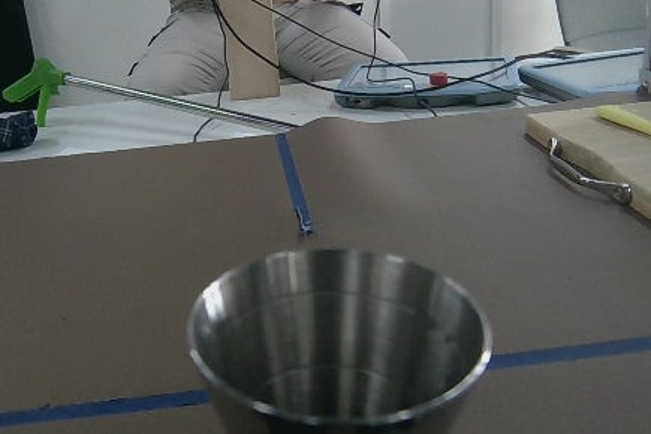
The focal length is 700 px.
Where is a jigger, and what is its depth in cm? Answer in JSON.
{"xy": [340, 358], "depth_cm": 22.6}
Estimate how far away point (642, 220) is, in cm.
43.4
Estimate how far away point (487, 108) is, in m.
1.078
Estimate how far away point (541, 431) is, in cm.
27.0
